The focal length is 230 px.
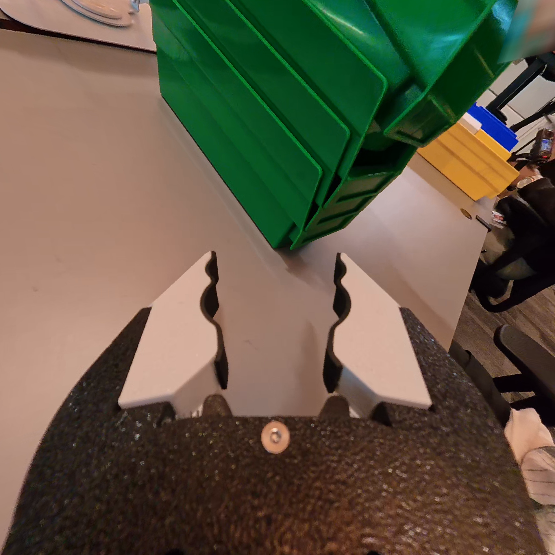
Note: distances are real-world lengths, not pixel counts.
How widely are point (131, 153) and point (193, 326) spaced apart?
0.239 metres

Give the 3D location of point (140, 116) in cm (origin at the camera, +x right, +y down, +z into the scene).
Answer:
(-15.7, -18.5, 26.6)

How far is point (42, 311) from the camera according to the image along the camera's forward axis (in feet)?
0.468

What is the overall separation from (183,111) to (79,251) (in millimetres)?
207

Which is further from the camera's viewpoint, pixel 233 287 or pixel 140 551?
pixel 233 287

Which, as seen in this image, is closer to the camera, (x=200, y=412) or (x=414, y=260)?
(x=200, y=412)

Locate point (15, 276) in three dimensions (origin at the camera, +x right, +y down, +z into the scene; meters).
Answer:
(-0.165, -0.001, 0.146)

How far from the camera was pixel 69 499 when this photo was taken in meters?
0.044

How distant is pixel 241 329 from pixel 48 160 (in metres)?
0.214

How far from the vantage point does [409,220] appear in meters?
0.412

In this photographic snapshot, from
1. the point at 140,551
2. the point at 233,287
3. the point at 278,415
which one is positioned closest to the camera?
the point at 140,551

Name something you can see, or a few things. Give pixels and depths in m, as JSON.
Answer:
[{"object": "white mat", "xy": [75, 18], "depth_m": 0.303}, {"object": "beige table", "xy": [75, 180], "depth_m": 0.195}, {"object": "blue bin", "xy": [492, 126], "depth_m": 1.087}]

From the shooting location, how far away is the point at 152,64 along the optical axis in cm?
33.0

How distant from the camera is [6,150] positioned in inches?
7.24

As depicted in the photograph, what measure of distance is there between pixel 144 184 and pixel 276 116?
0.454ft

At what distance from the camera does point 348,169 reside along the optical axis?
5.90 inches

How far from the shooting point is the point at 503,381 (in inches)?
26.91

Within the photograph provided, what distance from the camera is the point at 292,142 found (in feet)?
0.553
